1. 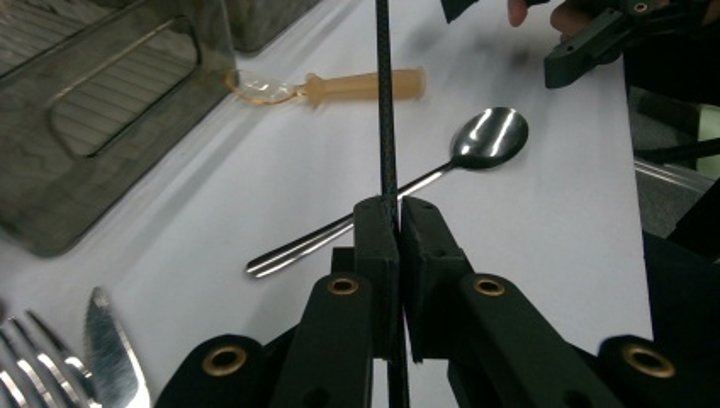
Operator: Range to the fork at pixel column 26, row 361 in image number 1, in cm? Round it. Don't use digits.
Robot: fourteen centimetres
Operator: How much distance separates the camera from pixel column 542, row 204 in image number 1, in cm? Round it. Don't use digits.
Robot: twenty-one centimetres
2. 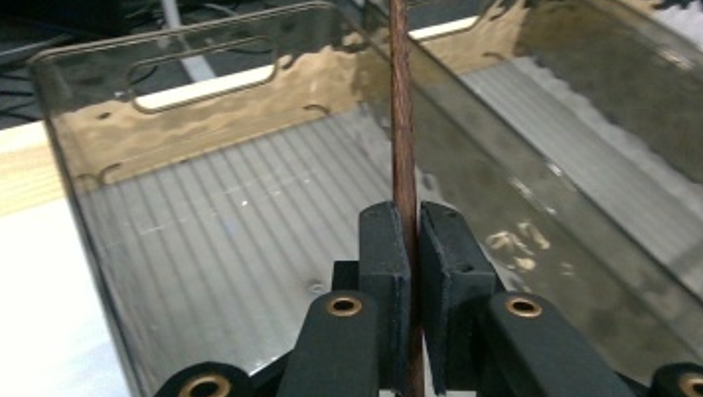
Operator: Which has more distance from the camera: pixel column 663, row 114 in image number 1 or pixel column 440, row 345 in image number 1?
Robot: pixel column 663, row 114 in image number 1
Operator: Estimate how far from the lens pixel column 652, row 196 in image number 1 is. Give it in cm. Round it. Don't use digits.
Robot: ninety-five centimetres
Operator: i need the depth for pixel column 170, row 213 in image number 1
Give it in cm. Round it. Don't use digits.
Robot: eighteen centimetres
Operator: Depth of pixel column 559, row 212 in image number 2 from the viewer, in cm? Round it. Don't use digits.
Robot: eighteen centimetres
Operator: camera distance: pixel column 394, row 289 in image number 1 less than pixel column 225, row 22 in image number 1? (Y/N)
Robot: Y
